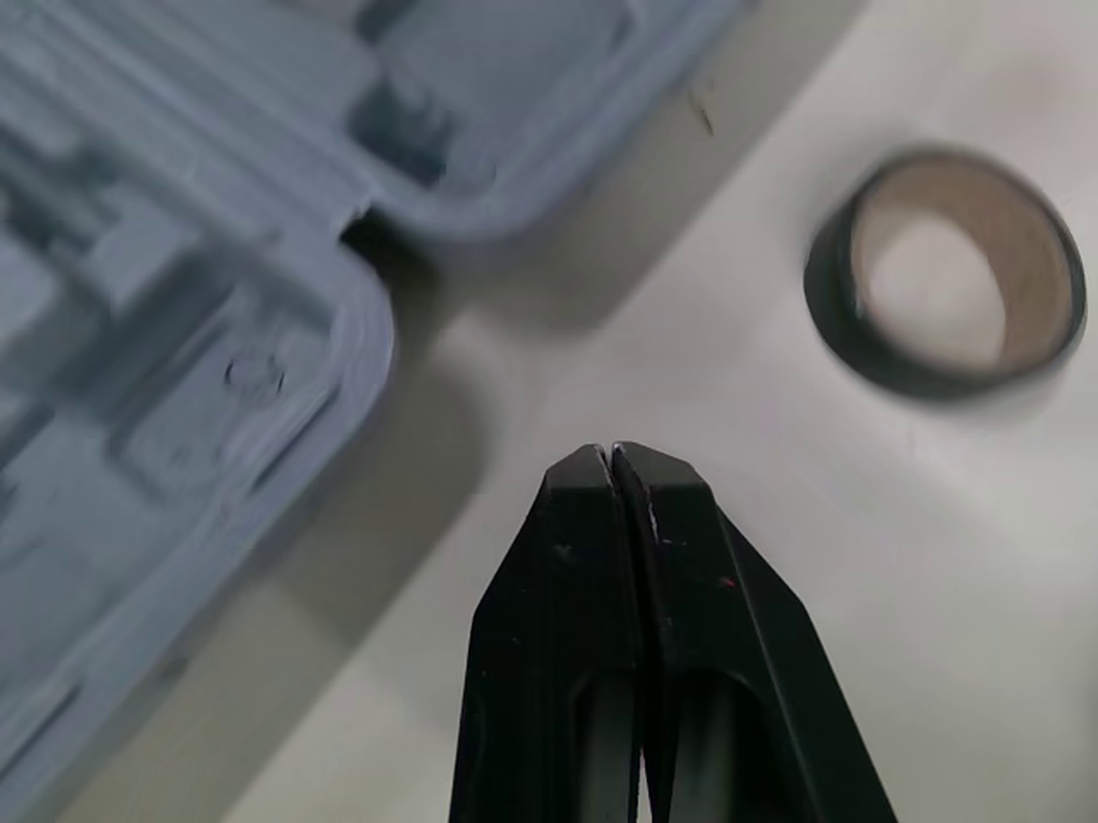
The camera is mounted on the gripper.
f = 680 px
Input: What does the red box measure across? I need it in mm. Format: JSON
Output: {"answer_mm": null}
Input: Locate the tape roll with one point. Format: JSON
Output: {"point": [947, 276]}
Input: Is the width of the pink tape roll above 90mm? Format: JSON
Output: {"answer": null}
